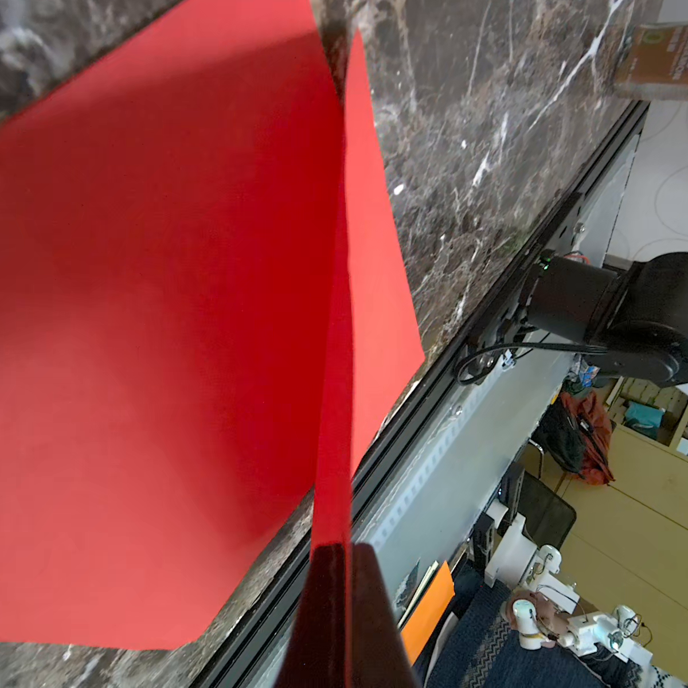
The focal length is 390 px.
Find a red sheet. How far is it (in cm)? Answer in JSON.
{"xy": [80, 374], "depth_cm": 10.7}
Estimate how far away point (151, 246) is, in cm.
10.7
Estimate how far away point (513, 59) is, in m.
0.21
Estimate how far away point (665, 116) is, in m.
0.47
